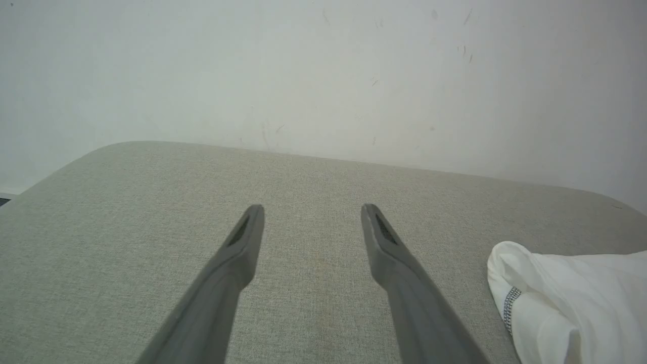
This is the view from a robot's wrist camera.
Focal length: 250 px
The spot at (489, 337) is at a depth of 19.6 centimeters.
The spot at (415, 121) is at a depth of 56.0 centimeters.
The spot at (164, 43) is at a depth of 48.6 centimeters.
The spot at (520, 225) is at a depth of 32.1 centimeters.
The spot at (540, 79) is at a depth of 49.9 centimeters.
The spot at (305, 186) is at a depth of 35.6 centimeters.
